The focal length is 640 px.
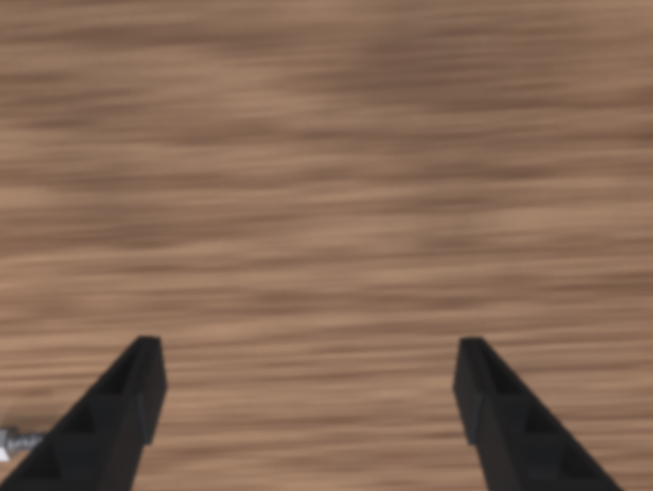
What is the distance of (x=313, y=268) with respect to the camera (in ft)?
0.56

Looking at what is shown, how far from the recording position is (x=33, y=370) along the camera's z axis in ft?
0.62

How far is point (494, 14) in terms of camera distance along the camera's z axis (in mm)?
139

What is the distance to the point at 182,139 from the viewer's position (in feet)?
0.50

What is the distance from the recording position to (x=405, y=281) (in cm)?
17.2

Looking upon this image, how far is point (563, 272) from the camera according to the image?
6.70 inches

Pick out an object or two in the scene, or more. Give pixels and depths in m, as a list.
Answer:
- bolt (10, 442): 0.194 m

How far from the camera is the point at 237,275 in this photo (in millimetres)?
171
